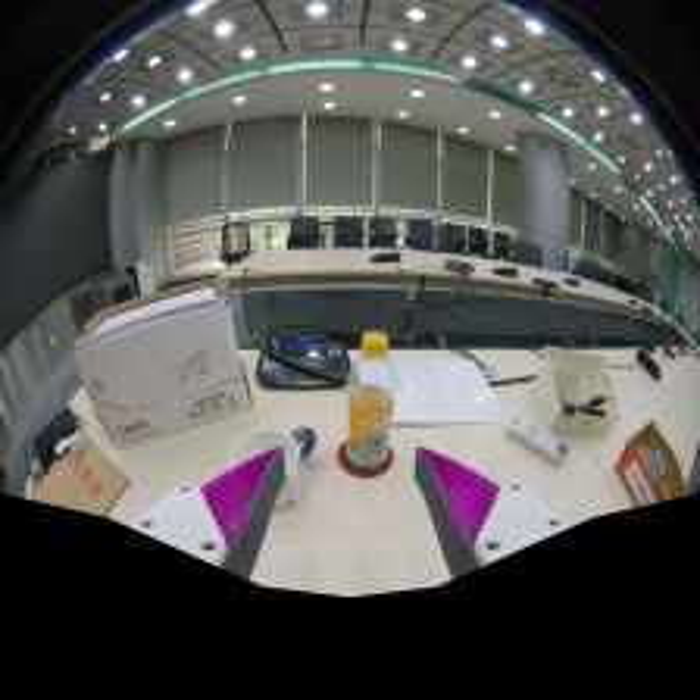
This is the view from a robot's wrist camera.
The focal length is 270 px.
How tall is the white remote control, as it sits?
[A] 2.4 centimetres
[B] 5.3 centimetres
[A] 2.4 centimetres
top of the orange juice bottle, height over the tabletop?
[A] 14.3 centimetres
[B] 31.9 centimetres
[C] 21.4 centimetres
[C] 21.4 centimetres
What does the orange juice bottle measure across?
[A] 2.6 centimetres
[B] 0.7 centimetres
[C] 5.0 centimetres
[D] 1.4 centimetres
[C] 5.0 centimetres
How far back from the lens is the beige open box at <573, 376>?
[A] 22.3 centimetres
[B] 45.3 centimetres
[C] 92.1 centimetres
[B] 45.3 centimetres
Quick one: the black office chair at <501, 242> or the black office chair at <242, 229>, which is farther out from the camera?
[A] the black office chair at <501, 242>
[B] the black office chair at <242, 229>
[A] the black office chair at <501, 242>
